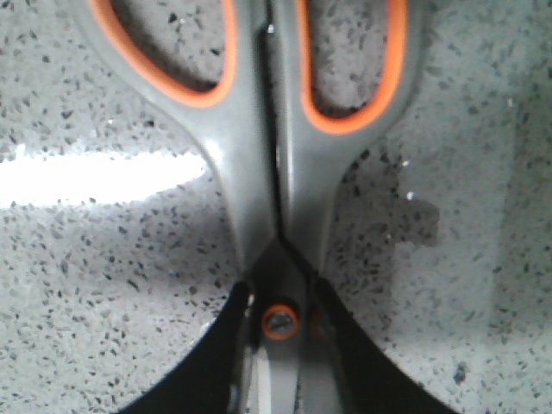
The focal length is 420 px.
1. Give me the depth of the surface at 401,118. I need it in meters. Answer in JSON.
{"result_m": 0.114}
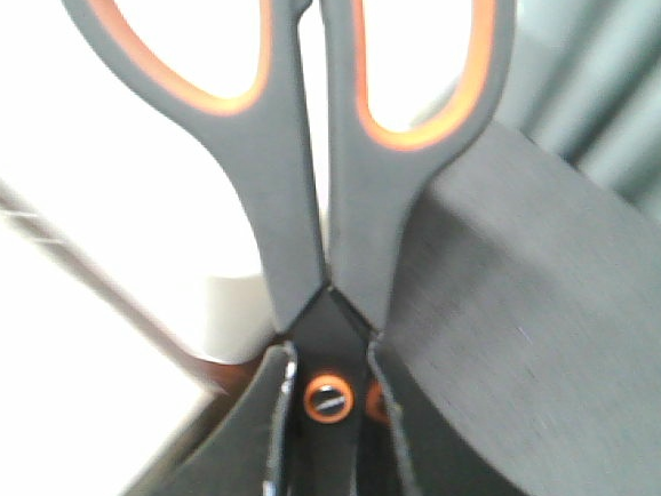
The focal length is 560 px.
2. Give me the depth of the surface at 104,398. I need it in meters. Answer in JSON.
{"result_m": 0.291}
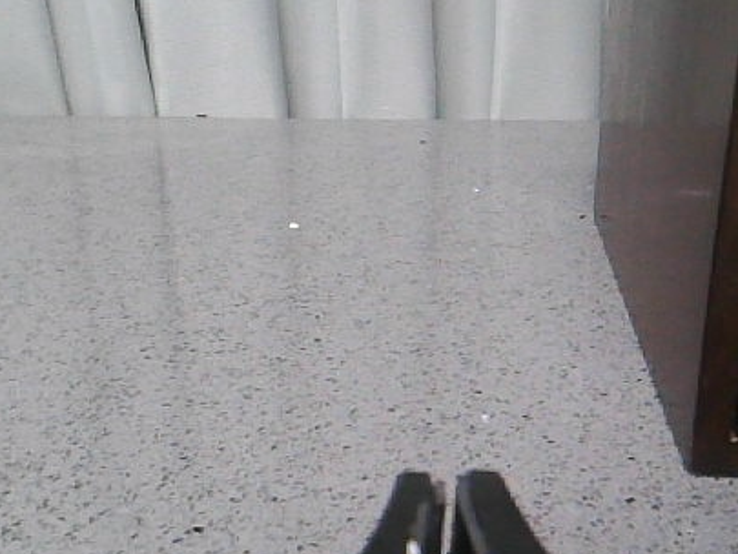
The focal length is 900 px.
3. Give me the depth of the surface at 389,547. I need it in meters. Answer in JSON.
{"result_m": 0.091}
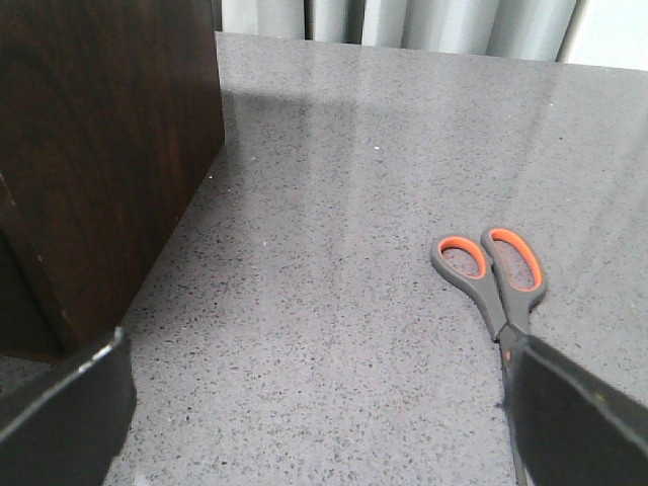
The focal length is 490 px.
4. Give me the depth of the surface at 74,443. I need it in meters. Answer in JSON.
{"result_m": 0.089}
